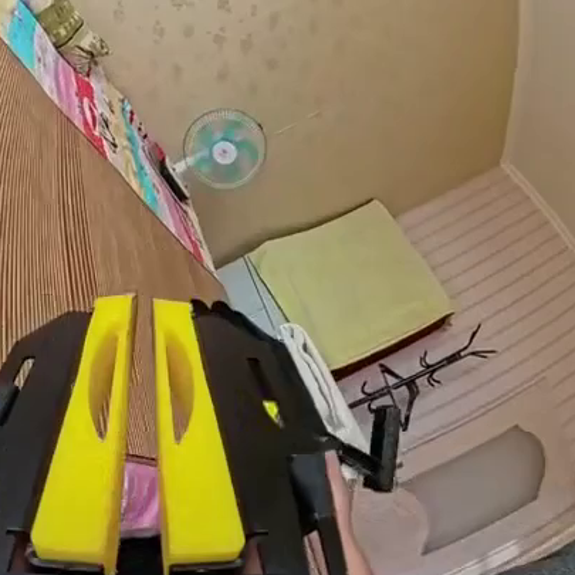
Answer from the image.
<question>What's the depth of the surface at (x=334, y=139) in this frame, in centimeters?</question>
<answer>264</answer>
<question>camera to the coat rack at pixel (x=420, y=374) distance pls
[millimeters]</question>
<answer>2937</answer>
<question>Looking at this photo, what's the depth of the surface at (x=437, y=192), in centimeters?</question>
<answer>354</answer>
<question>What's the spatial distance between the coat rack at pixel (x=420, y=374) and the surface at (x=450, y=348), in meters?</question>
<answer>0.32</answer>
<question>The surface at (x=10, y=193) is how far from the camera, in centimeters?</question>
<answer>55</answer>
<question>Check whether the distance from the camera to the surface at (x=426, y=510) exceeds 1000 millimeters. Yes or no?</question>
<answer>yes</answer>
